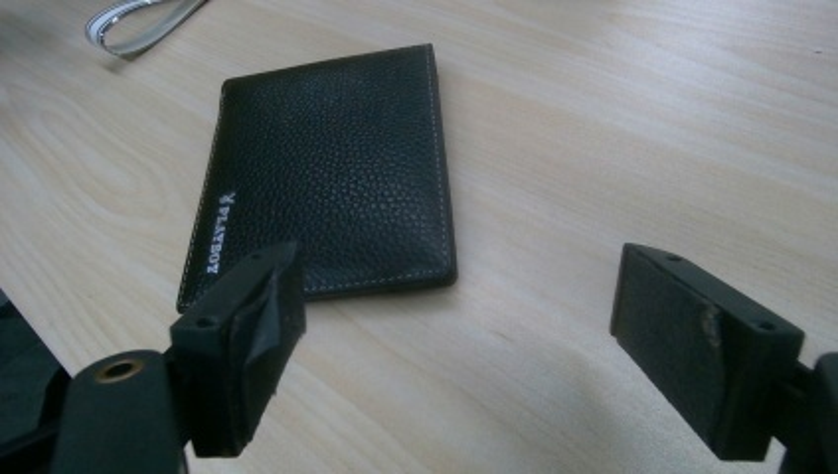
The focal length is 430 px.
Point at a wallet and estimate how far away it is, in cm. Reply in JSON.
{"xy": [327, 178], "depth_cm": 16.1}
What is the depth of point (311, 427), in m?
0.131
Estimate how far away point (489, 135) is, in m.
0.179
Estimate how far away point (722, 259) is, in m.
0.139
